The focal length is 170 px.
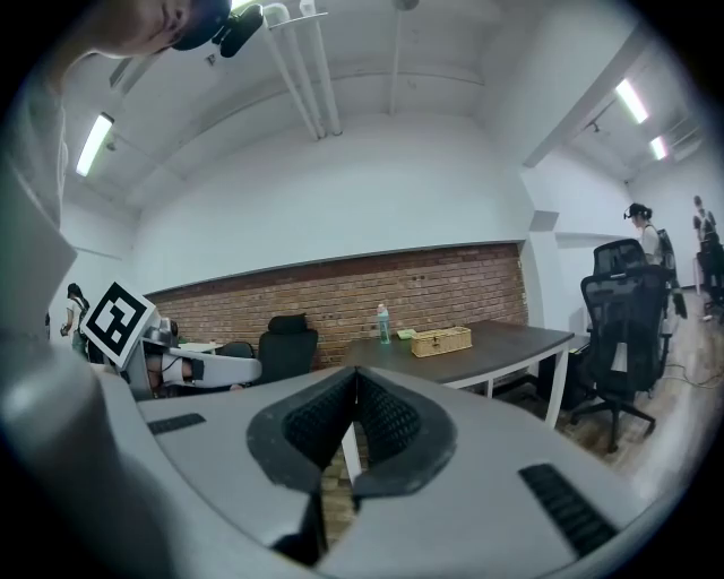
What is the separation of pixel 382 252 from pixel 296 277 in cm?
77.5

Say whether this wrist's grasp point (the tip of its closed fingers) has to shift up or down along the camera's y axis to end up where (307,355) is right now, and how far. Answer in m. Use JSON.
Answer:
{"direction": "down", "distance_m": 0.445}

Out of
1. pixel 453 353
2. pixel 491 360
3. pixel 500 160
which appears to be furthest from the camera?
pixel 500 160

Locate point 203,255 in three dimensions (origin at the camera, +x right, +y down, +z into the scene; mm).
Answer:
(-1684, -318, 1426)

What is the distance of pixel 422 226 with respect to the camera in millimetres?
1283

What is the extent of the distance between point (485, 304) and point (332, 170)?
1842mm

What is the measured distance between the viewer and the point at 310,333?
4.062 ft

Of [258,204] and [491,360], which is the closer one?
[491,360]

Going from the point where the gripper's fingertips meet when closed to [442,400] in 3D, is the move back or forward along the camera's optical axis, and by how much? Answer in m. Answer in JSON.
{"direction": "back", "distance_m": 0.044}

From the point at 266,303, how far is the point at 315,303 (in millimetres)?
483

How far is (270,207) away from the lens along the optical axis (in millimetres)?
1396

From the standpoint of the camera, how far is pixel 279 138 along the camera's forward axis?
4.863ft

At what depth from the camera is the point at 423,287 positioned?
1371mm

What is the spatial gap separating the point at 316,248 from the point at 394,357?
98.7cm

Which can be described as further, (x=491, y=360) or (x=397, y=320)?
(x=397, y=320)

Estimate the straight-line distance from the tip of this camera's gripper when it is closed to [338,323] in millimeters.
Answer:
1328

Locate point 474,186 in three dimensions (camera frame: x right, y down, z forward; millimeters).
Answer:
(1054, -918, 1284)

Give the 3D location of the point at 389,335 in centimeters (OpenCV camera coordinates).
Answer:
(20.3, 35.6, 116.7)

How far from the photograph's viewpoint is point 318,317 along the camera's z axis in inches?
55.57

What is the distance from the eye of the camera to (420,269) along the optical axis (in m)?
1.387

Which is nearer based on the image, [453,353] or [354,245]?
[453,353]

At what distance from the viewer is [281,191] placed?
4.607 feet

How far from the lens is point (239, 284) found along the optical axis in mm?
1497

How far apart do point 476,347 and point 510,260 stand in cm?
116.0

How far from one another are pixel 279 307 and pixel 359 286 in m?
0.737

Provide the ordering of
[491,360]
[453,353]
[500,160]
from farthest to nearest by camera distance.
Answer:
[500,160], [453,353], [491,360]

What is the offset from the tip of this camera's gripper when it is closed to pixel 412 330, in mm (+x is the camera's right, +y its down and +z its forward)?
(405, 304, 1162)
